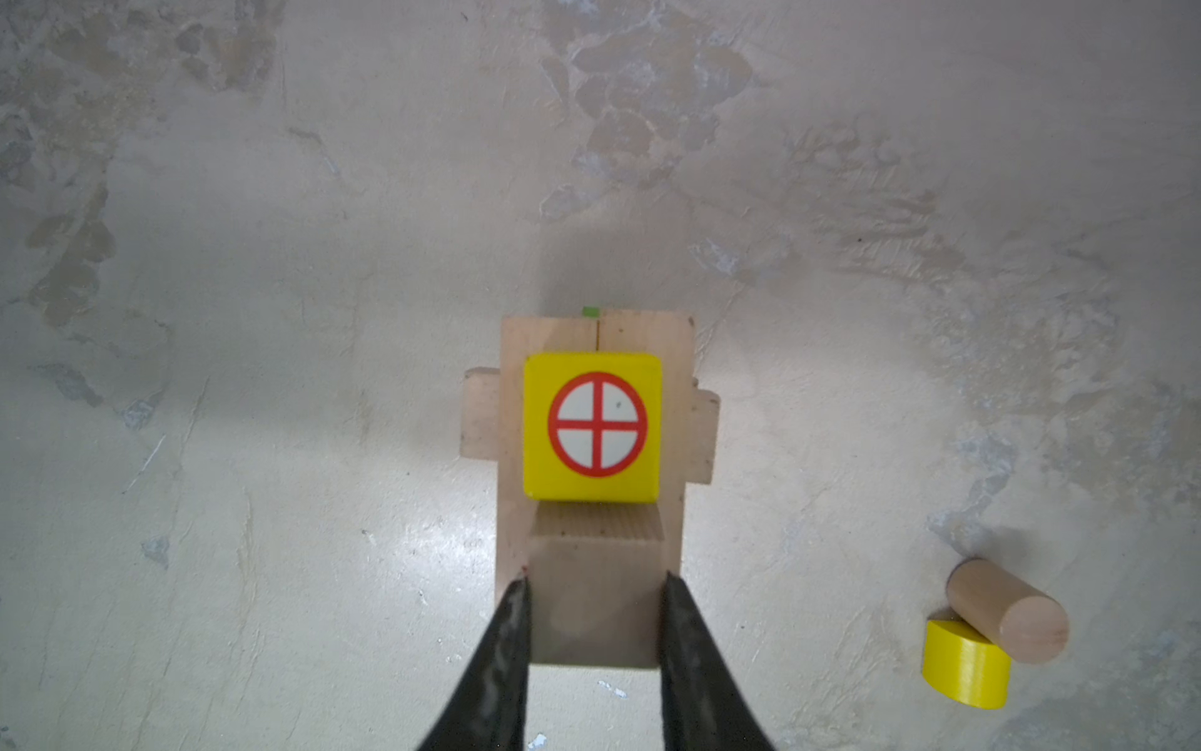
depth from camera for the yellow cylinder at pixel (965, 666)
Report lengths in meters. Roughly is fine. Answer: The camera is 0.20 meters from the yellow cylinder at pixel (965, 666).
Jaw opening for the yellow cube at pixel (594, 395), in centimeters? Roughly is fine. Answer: The yellow cube at pixel (594, 395): about 3 centimeters.
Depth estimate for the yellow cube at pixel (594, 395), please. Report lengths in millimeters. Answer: The depth is 88 millimeters.
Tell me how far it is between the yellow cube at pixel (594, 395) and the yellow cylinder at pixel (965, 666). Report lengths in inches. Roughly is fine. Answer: Around 10 inches.
